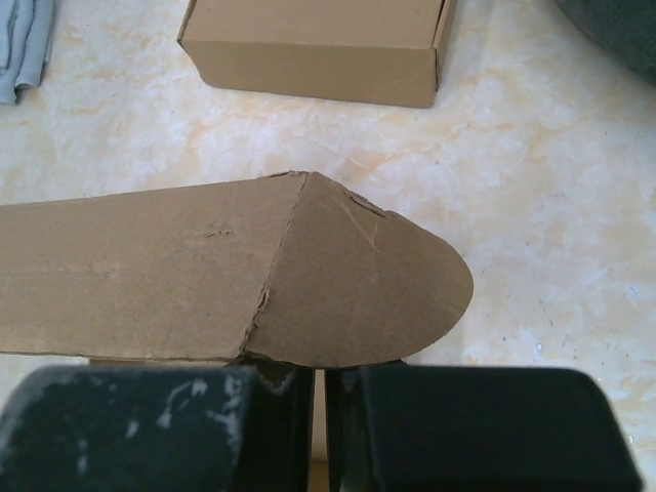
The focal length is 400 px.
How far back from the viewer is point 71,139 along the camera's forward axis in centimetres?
49.9

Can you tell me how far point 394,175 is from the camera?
38.0 cm

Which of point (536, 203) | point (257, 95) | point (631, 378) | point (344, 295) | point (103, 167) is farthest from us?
point (103, 167)

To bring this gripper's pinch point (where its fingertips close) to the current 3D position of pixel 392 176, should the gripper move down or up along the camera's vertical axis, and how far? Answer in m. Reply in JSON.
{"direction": "up", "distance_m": 0.089}

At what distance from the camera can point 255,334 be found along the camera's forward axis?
8.5 cm

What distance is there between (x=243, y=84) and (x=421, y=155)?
21.1 cm

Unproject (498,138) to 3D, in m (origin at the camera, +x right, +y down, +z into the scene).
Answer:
(0.155, -0.100, 0.363)

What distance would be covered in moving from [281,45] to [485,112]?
0.657 feet

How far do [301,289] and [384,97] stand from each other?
0.338 m

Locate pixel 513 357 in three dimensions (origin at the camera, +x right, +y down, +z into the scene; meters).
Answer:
(0.148, 0.086, 0.319)

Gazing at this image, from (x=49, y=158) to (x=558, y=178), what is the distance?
574 millimetres

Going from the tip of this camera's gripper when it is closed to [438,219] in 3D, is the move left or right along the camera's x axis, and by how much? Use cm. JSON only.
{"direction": "right", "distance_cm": 10.2}

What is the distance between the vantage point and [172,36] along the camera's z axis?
1.626 feet

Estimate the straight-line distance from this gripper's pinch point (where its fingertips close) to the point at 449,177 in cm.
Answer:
26.0

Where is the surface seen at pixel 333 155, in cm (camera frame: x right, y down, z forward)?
(0.6, -9.4, 40.1)

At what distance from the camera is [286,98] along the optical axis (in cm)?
43.1

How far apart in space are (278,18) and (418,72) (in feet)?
0.475

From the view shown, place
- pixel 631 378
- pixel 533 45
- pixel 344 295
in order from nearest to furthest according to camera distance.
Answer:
pixel 344 295 < pixel 631 378 < pixel 533 45

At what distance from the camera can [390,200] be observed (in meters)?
0.375

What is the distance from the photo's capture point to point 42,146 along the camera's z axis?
510mm

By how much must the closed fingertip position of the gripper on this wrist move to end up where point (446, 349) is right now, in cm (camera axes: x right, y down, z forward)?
(10.2, 6.3, 18.4)

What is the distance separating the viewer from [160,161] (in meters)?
0.455

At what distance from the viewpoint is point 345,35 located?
356 mm

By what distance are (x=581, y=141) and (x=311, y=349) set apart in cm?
35.7

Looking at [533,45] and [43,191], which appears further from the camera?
[43,191]

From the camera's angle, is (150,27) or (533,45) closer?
(533,45)

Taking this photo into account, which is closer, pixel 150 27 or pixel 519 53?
pixel 519 53
